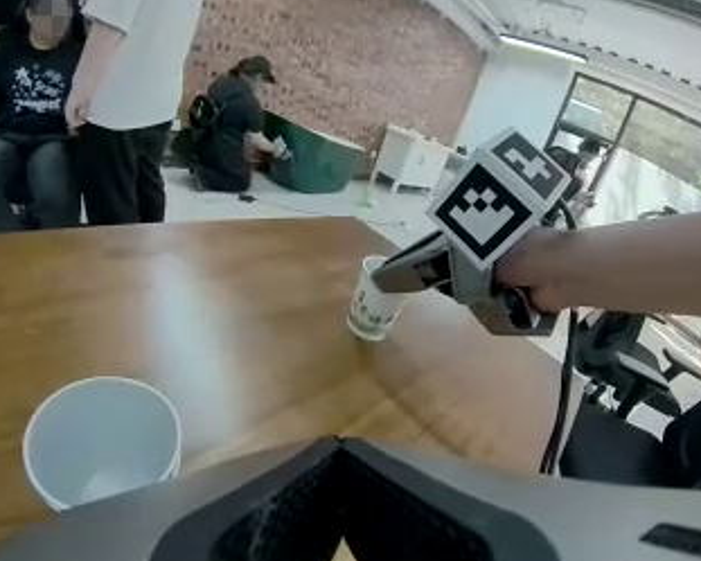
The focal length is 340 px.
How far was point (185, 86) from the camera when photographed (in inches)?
94.10

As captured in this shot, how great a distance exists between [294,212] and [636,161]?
4.59 meters

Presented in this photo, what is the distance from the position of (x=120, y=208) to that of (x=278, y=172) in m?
2.25

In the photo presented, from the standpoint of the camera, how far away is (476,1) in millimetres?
3453

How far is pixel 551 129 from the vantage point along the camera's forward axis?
4.22 m

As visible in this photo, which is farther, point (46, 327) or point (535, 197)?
point (46, 327)

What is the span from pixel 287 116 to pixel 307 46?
2.381 feet

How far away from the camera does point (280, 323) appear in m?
0.40

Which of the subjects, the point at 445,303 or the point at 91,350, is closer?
the point at 91,350

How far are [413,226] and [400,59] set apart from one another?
7.129ft

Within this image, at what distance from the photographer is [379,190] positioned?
13.644 ft

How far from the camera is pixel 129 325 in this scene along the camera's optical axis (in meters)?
0.31

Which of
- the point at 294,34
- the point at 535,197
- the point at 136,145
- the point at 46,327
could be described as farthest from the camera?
the point at 294,34

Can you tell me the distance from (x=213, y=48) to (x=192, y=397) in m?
3.06

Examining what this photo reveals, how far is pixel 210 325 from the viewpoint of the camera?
0.35 m

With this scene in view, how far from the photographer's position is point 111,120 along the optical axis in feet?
2.77

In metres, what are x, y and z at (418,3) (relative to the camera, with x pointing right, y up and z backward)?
(0.843, 3.334, -3.346)

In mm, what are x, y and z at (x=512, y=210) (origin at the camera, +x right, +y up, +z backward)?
(110, 46, -215)

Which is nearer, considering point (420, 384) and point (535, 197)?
point (535, 197)

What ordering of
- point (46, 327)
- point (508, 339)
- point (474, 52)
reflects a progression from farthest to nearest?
1. point (474, 52)
2. point (508, 339)
3. point (46, 327)

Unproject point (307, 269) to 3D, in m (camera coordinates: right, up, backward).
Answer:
(-0.066, 0.017, -0.522)

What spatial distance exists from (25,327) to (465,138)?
582.7 cm

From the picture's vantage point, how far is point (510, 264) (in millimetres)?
248
